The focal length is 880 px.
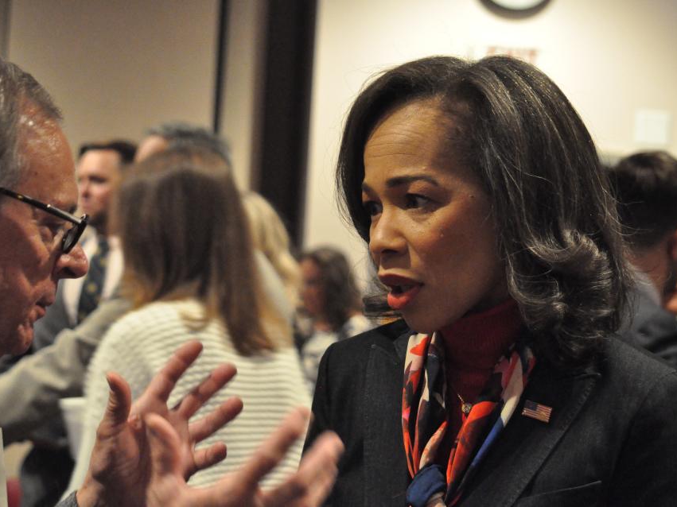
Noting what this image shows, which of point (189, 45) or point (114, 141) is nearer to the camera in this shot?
point (114, 141)

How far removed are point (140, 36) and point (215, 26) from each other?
67 cm

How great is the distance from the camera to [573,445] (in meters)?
1.35

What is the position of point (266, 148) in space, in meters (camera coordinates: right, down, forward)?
(-0.43, -0.63, 5.31)

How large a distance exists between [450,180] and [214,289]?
115cm

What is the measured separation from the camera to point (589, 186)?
1451 millimetres

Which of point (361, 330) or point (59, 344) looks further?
point (361, 330)

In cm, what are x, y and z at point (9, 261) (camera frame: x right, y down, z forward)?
(-52, 1, 140)

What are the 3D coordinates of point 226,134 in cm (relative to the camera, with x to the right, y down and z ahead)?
(-66, -70, 518)

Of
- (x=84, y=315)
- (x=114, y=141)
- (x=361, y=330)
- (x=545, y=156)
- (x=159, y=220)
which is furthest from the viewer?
(x=361, y=330)

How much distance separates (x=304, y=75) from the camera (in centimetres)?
528

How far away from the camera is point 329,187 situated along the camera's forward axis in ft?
16.0

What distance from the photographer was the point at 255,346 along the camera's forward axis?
95.7 inches

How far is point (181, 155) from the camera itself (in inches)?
101

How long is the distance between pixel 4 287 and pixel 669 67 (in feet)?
13.2

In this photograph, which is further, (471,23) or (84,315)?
(471,23)

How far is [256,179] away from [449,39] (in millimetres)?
1564

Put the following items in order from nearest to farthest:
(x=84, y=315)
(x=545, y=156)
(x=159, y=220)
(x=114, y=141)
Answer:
(x=545, y=156) → (x=159, y=220) → (x=84, y=315) → (x=114, y=141)

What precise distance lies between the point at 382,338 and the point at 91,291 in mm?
1754

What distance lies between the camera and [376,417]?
1.50 metres

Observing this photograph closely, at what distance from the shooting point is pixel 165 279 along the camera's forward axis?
243 cm

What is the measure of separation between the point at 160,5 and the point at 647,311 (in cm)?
299

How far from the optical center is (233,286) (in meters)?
2.43
